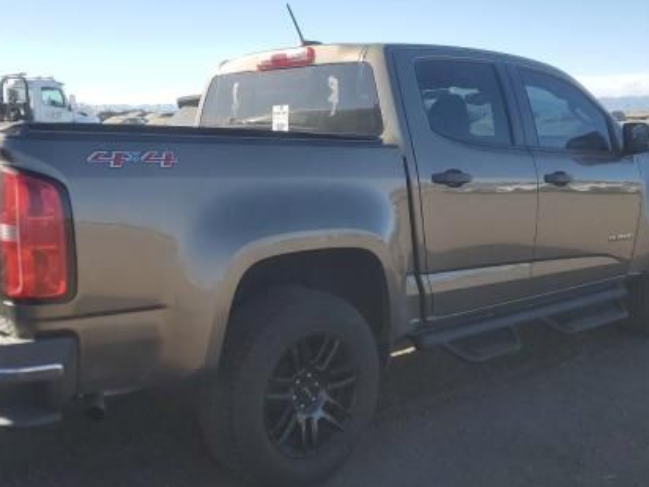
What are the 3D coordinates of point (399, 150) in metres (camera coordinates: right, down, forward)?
(0.35, -0.44, 3.27)

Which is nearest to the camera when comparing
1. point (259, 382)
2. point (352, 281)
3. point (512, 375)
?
point (259, 382)

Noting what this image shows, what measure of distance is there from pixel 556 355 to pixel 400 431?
1.81 m

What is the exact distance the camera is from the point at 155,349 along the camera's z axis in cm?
244

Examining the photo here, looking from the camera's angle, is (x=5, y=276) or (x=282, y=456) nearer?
(x=5, y=276)

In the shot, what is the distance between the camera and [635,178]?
4767mm

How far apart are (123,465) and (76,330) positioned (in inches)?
46.4

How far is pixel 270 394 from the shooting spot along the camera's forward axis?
2.88m

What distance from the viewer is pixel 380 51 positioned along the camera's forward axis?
347 cm

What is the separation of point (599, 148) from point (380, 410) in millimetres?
2262

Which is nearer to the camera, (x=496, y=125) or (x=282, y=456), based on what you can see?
(x=282, y=456)

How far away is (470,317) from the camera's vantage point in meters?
3.75

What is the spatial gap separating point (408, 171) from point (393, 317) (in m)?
0.70

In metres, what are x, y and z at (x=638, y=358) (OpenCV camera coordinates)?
(2.22, 0.82, 4.88)

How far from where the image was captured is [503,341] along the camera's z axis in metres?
3.85

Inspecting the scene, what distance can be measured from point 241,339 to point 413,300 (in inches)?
38.9

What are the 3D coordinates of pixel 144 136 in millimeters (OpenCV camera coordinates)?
(-634, -375, 2405)

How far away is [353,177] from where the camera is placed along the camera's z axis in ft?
9.96

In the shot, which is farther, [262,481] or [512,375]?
[512,375]

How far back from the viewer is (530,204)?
3.91 metres

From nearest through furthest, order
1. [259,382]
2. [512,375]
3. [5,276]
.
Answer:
[5,276] → [259,382] → [512,375]

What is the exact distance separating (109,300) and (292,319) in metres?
0.80

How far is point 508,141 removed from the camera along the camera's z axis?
393 centimetres
